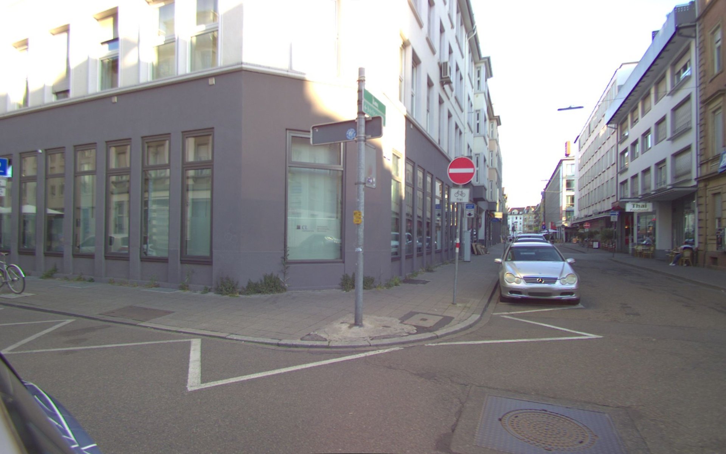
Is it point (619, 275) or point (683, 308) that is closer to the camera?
point (683, 308)

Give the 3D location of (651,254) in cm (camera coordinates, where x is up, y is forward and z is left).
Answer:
(-197, 2630, -2049)

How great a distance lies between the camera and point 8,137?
12496mm

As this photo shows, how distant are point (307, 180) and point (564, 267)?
253 inches

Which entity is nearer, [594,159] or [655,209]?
[655,209]

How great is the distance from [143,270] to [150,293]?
4.20 ft

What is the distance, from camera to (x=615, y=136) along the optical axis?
37.4 m

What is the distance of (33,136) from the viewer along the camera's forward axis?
39.3 ft

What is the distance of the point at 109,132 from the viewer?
1051 centimetres

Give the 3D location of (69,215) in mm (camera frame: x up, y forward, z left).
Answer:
(288, 11078, 8450)

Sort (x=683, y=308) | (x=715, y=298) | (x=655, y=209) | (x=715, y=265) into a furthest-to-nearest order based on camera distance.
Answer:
(x=655, y=209) > (x=715, y=265) > (x=715, y=298) > (x=683, y=308)

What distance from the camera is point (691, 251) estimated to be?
19611 mm

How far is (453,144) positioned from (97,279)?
16.9 metres

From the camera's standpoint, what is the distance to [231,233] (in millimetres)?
8630

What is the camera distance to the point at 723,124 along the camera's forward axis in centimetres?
1784

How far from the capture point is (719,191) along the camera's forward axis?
1786 centimetres

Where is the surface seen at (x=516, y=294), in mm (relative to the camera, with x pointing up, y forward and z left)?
(-1541, 8748, -3689)

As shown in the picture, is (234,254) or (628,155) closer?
(234,254)

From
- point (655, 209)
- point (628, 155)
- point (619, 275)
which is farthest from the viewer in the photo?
point (628, 155)

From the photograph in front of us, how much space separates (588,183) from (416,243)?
49359 mm

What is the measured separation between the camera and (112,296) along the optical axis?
8674 millimetres

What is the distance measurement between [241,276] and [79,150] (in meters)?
6.90

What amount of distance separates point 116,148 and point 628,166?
38.0 m
